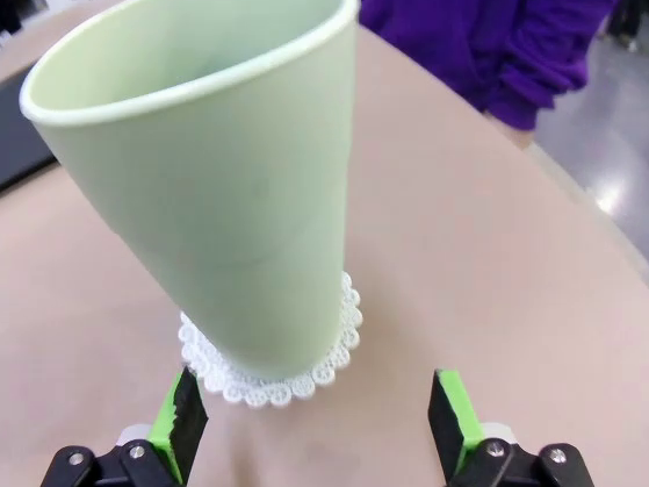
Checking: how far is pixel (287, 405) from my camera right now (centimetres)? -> 18.6
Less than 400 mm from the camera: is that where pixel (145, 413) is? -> yes
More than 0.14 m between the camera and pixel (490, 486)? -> no
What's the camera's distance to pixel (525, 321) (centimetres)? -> 19.9
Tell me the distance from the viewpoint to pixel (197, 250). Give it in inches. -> 3.9
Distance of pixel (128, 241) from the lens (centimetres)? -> 10.4
